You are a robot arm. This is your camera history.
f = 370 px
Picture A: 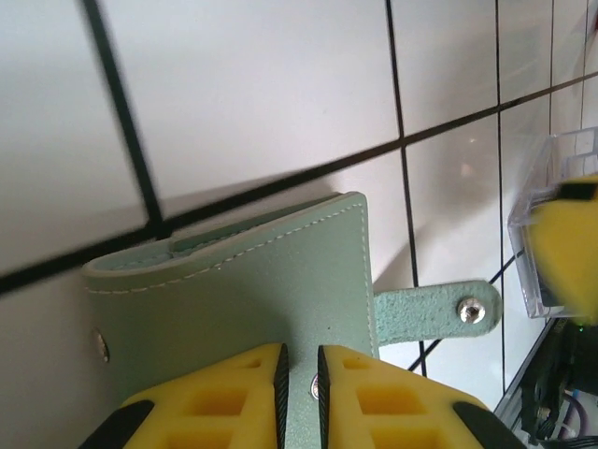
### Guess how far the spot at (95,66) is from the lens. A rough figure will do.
0.07 m

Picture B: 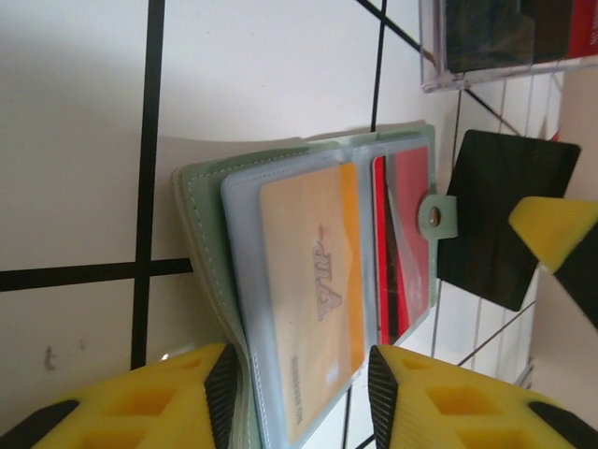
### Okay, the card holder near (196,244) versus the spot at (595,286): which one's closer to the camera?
the card holder near (196,244)

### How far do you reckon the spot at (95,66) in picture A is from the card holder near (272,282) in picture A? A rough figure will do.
0.06 m

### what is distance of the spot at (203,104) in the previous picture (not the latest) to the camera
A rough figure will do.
0.09 m

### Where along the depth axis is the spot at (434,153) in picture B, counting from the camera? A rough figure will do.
0.19 m

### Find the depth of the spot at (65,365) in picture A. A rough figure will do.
0.07 m

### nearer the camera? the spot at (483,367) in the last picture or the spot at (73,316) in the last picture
the spot at (73,316) in the last picture

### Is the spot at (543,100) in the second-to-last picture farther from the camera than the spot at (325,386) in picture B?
yes

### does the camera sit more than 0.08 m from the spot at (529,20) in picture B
yes

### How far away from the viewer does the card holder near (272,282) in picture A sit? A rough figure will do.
0.09 m

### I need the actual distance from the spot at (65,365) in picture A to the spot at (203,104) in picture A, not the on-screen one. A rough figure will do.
0.06 m

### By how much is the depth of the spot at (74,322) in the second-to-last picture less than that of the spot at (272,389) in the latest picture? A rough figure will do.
0.03 m

